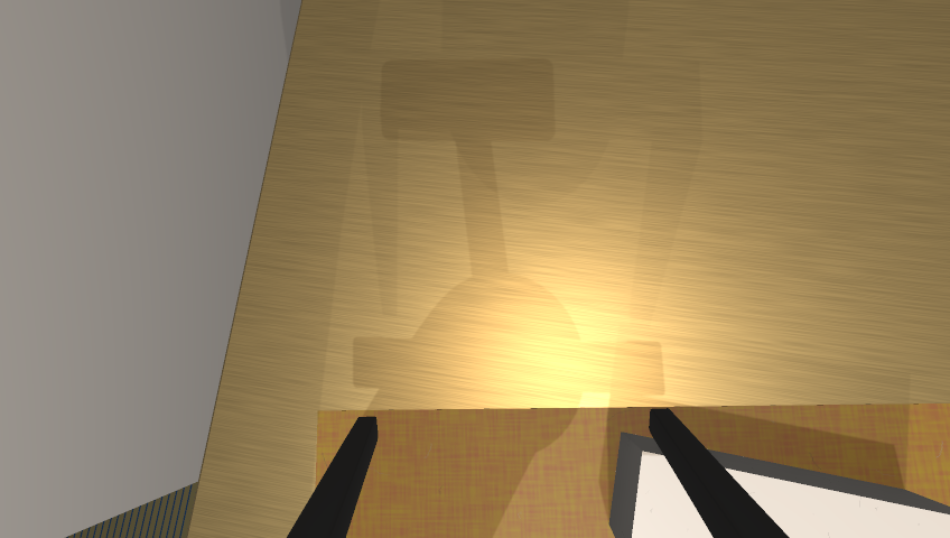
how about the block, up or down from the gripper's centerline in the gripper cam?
down
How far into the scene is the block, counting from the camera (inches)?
5.5
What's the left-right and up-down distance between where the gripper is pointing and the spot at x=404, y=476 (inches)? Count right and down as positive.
[-1.6, 1.5]
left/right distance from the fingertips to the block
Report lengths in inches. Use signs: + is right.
3.1
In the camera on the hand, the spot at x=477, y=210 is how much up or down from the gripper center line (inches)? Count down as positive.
-2.5
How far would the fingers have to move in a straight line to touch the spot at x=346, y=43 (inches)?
7.4
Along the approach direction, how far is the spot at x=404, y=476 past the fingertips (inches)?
0.8
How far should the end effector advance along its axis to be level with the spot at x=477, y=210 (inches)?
2.5
